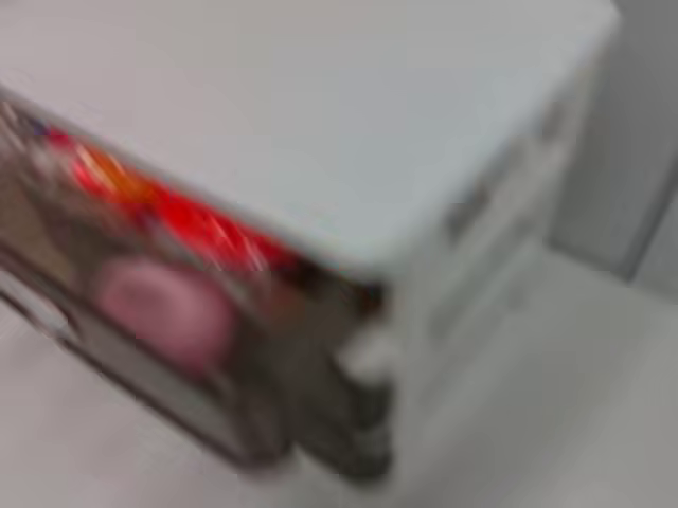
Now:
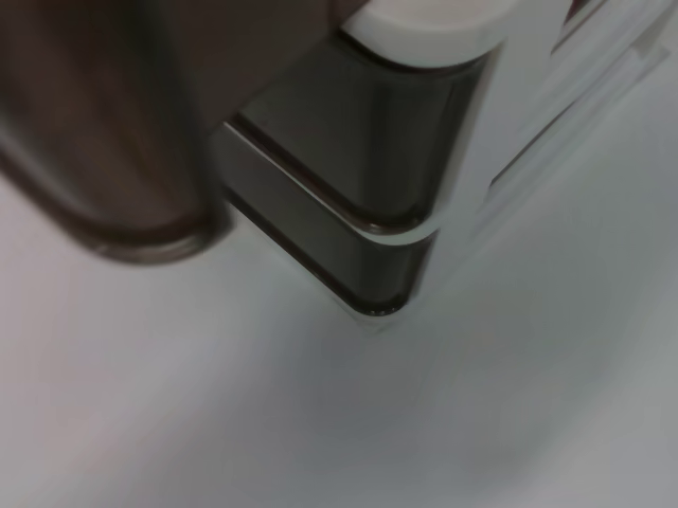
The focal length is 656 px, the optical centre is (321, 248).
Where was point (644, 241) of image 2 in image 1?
[545, 450]
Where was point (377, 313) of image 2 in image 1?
out of view
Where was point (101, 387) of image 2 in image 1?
out of view
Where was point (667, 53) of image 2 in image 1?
[535, 323]
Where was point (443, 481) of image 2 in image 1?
out of view
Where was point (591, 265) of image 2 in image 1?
[514, 471]
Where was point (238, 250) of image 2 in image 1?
[283, 492]
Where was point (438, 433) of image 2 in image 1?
out of view
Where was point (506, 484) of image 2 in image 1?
out of view
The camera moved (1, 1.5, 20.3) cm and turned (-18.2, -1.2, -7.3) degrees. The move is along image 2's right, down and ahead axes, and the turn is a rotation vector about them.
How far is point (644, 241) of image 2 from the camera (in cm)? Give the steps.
In image 1: (545, 450)
Lens distortion: small
With the camera's turn undone = (545, 450) rotated by (18.2, 1.2, 7.3) degrees = (535, 263)
Shift in x = 535 − 644 = -109 px
Pixels from centre = 535 − 321 = 214 px
Depth = (focal length × move right − pixels from centre × move ahead) ÷ shift = (656 × 1 − 214 × 20.3) ÷ (-109) = (656 − 4344.2) ÷ (-109) = -3688.2 ÷ (-109) = 33.8 cm
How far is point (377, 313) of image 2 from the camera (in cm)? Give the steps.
In image 1: out of view, so can't triangulate
Depth by eye ≈ 30.5 cm
